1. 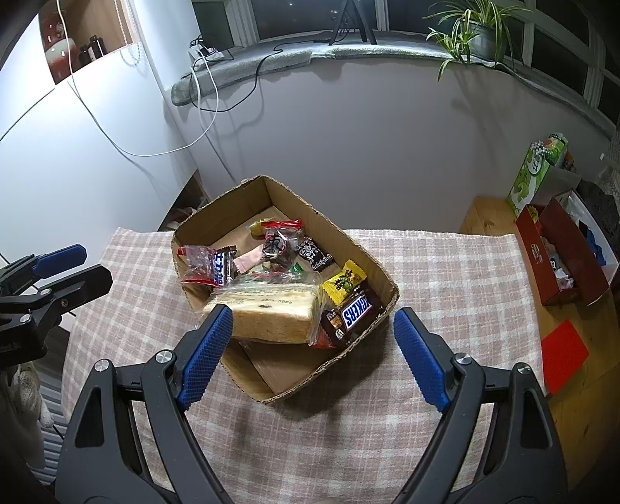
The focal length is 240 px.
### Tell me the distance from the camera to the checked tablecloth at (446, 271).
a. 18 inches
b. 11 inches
b

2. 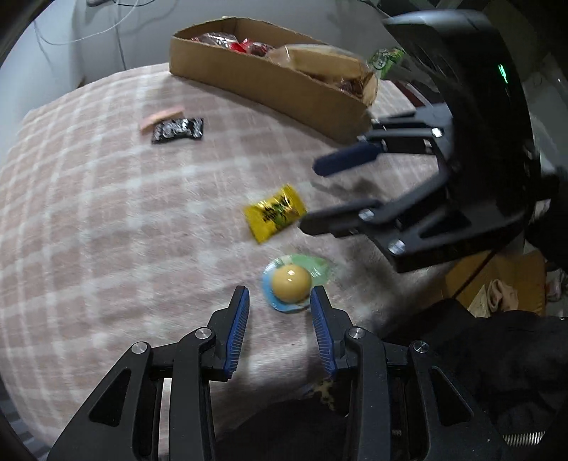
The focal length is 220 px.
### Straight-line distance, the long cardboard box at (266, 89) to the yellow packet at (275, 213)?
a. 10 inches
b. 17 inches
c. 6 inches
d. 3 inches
c

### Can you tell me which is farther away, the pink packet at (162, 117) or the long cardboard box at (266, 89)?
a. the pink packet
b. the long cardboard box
b

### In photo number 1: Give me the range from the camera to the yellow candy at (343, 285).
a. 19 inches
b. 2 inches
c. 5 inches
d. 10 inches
d

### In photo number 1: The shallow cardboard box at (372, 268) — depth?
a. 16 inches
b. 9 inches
b

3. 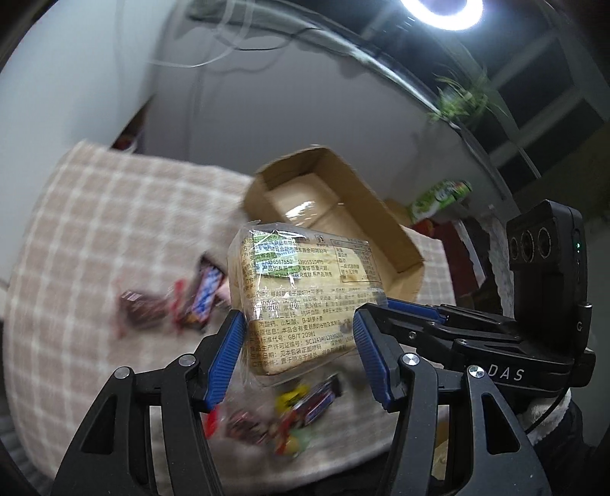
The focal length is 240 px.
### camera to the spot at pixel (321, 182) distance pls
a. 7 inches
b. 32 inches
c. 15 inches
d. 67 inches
c

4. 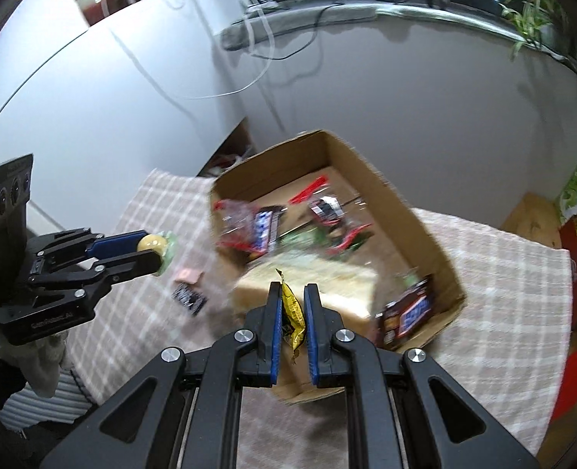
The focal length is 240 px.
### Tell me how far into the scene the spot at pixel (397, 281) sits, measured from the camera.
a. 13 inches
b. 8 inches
b

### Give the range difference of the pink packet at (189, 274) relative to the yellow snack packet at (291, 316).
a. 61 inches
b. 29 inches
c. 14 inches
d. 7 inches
d

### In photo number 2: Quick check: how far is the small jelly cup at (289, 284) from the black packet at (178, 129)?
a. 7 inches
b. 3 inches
a

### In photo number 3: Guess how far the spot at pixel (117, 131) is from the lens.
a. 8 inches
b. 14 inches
b

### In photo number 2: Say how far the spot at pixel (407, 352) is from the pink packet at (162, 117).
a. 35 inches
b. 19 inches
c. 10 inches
c

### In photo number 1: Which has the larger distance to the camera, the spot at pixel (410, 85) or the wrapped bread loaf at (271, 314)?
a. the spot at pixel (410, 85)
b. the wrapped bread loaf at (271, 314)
a

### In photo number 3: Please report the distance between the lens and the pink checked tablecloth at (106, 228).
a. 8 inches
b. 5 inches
a

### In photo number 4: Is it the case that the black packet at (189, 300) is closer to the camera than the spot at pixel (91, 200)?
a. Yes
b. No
a

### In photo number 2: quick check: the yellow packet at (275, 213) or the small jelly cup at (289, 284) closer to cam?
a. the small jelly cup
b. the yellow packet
a

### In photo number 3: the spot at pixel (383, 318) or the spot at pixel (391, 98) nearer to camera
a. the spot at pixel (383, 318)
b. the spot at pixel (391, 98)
a

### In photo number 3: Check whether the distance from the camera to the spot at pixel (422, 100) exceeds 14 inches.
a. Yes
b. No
a

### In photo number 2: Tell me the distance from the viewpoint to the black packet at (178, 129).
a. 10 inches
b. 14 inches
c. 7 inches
c

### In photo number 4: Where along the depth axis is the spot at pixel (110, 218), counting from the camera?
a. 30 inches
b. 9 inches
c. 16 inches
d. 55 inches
c

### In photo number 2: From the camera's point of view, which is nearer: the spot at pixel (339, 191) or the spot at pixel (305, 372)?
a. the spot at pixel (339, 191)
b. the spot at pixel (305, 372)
b

